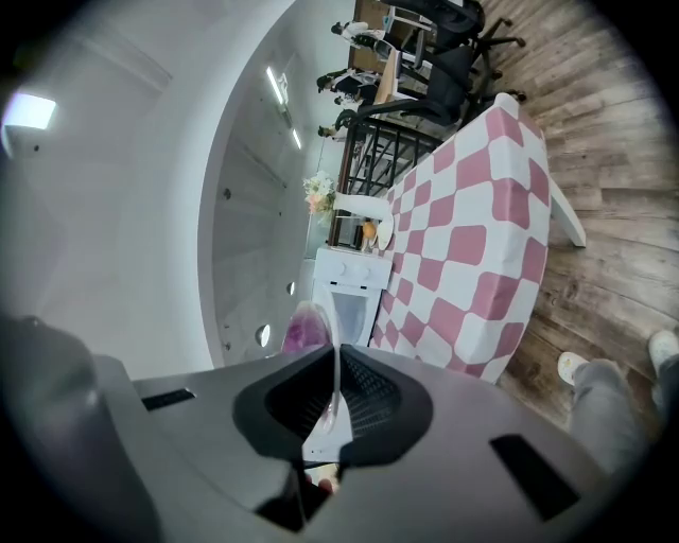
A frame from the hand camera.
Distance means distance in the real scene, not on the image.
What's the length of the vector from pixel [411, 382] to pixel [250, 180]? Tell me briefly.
Pixel [411, 382] and pixel [250, 180] sit about 12 ft from each other.
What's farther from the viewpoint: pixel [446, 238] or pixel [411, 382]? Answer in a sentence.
As for pixel [446, 238] and pixel [411, 382], the farther away is pixel [446, 238].
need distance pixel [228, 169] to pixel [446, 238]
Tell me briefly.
Going straight from pixel [228, 169] to pixel [446, 238] covers 10 ft.
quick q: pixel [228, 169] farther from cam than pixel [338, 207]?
Yep.
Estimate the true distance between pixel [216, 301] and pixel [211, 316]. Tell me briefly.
Pixel [216, 301] and pixel [211, 316] sit about 4 ft from each other.
